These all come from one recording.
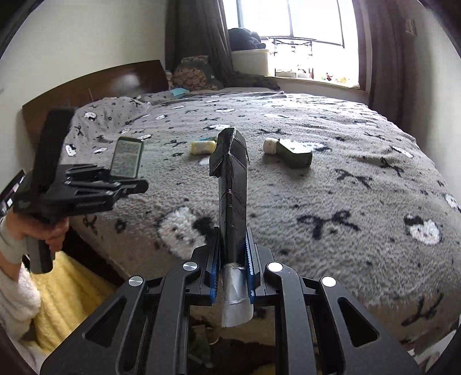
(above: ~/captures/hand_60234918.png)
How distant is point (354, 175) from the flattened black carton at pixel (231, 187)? 28.8 centimeters
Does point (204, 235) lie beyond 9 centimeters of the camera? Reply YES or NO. YES
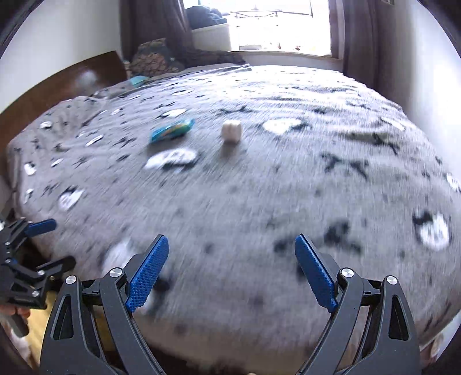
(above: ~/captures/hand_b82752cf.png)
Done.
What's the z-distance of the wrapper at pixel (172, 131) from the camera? 31.6 centimeters
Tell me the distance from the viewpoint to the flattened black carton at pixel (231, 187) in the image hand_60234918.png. 10.4 centimeters
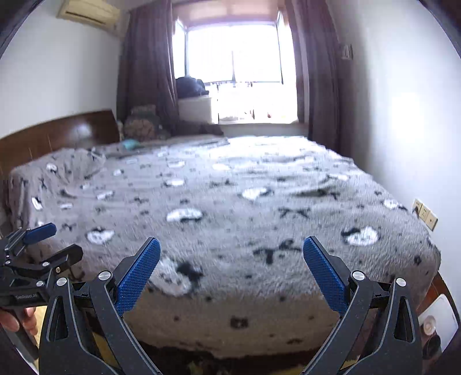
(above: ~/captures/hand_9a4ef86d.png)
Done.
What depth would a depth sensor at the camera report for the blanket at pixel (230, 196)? 50.9 centimeters
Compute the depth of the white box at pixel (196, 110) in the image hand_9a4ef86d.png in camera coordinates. 177.3 centimeters
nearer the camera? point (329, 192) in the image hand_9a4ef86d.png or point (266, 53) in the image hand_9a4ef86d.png point (329, 192) in the image hand_9a4ef86d.png
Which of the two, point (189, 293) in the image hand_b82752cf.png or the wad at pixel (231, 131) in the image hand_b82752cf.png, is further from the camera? the wad at pixel (231, 131) in the image hand_b82752cf.png
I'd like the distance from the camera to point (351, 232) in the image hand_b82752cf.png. 14.0 centimeters
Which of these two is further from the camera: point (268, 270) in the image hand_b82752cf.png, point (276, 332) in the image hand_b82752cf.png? point (268, 270) in the image hand_b82752cf.png
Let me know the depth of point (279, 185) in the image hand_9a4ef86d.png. 55.5 centimeters
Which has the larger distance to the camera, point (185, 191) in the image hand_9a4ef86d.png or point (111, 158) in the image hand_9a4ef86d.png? point (111, 158) in the image hand_9a4ef86d.png
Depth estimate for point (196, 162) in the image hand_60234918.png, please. 36.9 centimeters
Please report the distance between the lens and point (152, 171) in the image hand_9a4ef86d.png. 80.0 centimeters
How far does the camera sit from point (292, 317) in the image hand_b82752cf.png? 10.3 centimeters
